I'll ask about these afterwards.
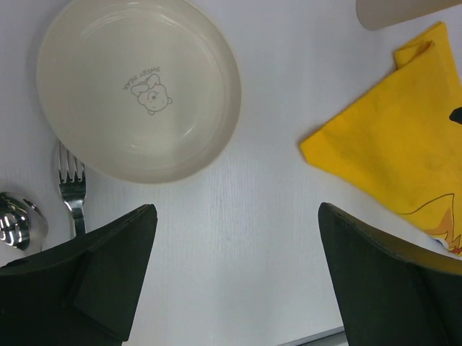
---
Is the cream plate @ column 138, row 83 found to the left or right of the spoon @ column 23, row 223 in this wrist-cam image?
right
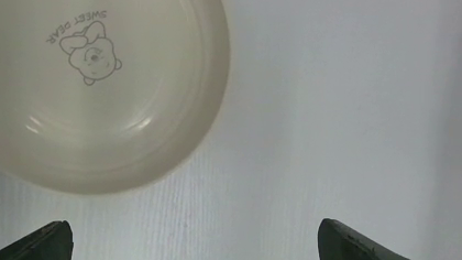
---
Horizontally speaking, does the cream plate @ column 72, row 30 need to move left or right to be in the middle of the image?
right
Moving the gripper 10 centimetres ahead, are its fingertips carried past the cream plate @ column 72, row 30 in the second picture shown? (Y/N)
N
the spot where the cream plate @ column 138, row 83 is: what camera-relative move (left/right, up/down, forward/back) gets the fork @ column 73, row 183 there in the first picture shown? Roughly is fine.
right 6 centimetres, up 11 centimetres, forward 3 centimetres
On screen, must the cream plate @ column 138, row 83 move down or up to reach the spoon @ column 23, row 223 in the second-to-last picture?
down
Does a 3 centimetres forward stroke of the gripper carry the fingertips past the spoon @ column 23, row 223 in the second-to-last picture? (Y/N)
N
